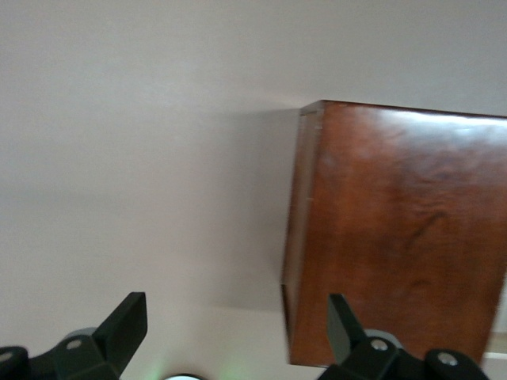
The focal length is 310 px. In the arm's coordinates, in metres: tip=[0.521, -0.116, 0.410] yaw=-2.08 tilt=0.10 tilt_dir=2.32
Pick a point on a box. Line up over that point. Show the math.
Box: pixel (395, 238)
Spot straight below the gripper: (257, 185)
Gap right in the image ≈ 0.172 m
Gap up in the image ≈ -0.035 m
Image right, in the arm's axes = (cos(yaw), sin(yaw)) = (cos(-2.08), sin(-2.08)) = (-0.487, -0.873)
Image up, in the arm's axes = (-sin(yaw), cos(yaw)) = (0.873, -0.487)
Move = gap right × image right + gap up × image up = 0.172 × (-0.487, -0.873) + (-0.035) × (0.873, -0.487) = (-0.114, -0.133) m
Goal = tip + move = (0.521, -0.116) + (-0.114, -0.133) = (0.407, -0.249) m
Distance to move = √((-0.114)² + (-0.133)²) = 0.175 m
Already lined up (within 0.02 m)? 0.175 ≥ 0.02, so no
